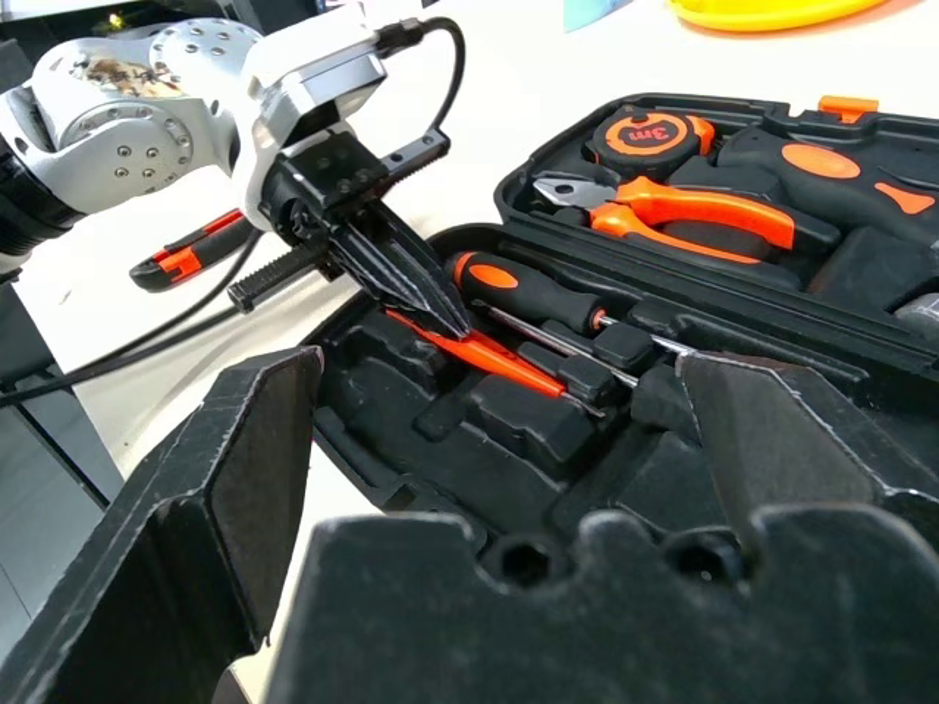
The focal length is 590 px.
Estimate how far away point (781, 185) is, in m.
0.261
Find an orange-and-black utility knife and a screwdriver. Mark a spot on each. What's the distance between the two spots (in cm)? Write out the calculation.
Orange-and-black utility knife: at (203, 248), depth ≈ 40.7 cm
Screwdriver: at (506, 285), depth ≈ 26.5 cm
Gap across the image ≈ 20.5 cm
Depth gap = 40.7 - 26.5 = 14.2 cm
Total distance = sqrt(gap across the image^2 + depth gap^2) = sqrt(20.5^2 + 14.2^2) = 24.9 cm
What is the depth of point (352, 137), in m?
0.249
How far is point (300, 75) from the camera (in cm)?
20.6
